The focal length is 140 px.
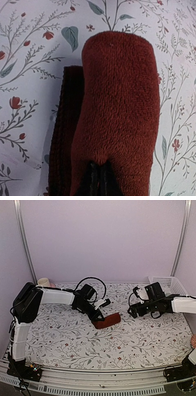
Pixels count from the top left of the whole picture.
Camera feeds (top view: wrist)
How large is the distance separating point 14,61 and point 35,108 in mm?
52

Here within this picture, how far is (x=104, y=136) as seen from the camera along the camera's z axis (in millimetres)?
80

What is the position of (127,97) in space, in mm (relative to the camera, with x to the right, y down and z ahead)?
(18, 0, 82)

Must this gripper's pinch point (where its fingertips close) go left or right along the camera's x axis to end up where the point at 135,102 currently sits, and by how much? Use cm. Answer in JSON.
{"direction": "right", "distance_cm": 2.2}

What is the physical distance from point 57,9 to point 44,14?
1.9 cm

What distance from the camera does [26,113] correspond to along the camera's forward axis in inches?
4.39

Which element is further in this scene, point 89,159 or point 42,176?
point 42,176

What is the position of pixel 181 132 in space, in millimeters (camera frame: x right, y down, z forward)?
(111, 47, 158)

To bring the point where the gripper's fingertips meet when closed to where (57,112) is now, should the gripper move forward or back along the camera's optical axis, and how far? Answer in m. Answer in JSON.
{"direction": "forward", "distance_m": 0.021}

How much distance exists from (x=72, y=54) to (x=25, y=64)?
0.048 meters

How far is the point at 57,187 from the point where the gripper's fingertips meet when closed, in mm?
45

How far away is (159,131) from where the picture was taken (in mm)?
147

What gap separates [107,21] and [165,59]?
9.4cm

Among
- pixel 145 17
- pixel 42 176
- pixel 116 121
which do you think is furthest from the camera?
pixel 145 17

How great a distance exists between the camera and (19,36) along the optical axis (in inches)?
4.81

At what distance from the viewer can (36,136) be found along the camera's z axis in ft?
0.362

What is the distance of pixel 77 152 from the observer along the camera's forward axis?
8.7 cm

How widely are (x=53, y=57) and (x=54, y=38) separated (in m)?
0.023

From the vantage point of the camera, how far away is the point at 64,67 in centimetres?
12.7

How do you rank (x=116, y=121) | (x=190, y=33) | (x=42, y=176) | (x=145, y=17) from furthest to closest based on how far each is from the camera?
(x=190, y=33), (x=145, y=17), (x=42, y=176), (x=116, y=121)

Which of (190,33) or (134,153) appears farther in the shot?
(190,33)

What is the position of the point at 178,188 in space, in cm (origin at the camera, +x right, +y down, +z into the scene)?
(10.9, 12.4, 14.0)

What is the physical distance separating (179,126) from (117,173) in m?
0.121

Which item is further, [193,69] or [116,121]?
[193,69]

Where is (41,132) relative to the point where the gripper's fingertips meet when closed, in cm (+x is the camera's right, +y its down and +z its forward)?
(-5.0, -2.0, 1.8)

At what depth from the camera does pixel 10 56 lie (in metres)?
0.116

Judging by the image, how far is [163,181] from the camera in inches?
5.36
